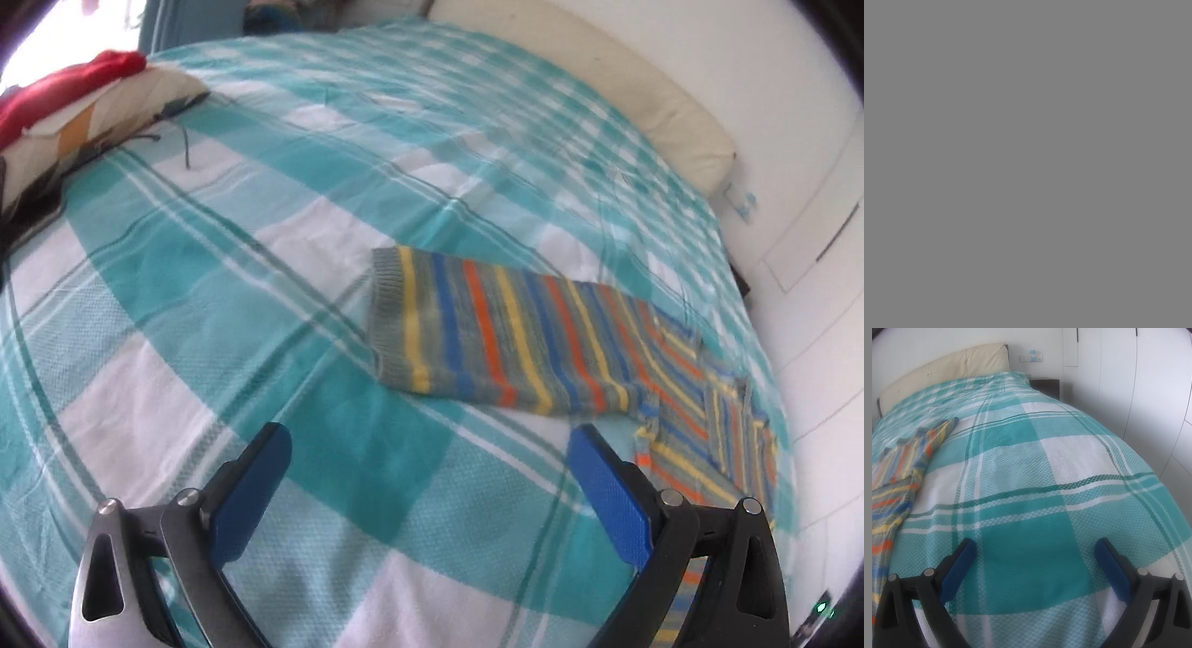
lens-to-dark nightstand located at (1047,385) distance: 1232 millimetres
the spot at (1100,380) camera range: 894 millimetres
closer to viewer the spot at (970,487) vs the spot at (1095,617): the spot at (1095,617)
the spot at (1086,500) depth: 120 millimetres
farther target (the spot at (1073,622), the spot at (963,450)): the spot at (963,450)
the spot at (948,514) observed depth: 121 millimetres
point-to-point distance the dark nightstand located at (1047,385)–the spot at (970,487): 1493 millimetres
